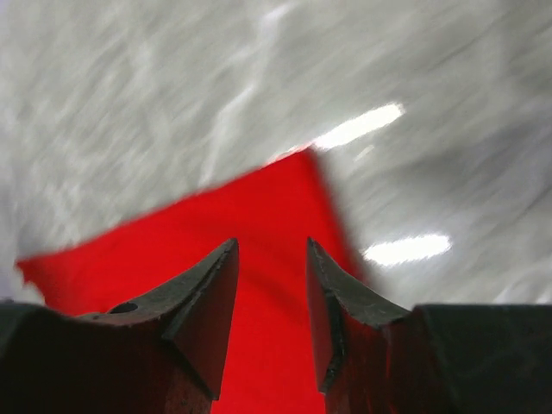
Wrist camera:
> Advance the TCP 1.2 inches along its approach direction: would it remain short of the red cloth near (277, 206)?
yes
> Is the robot's tool lined up with the red cloth, allowing 1 inch of error?
no
